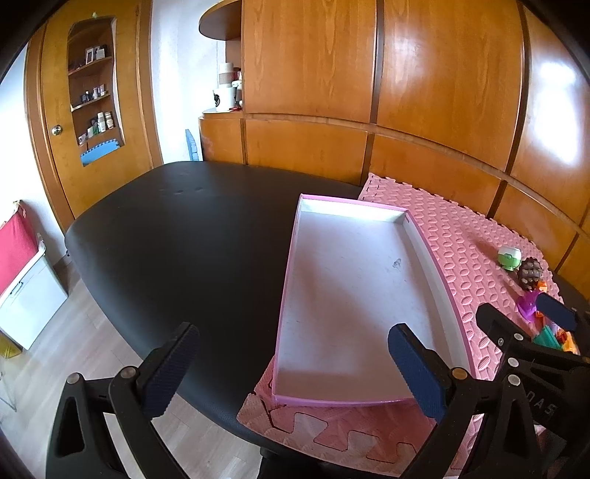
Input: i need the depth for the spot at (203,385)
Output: 18.0cm
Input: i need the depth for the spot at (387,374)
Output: 17.7cm
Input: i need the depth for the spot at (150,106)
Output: 121.4cm
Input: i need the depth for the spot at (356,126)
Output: 48.9cm
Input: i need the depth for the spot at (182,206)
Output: 46.6cm
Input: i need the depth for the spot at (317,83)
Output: 44.8cm
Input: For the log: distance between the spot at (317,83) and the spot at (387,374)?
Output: 61.3cm
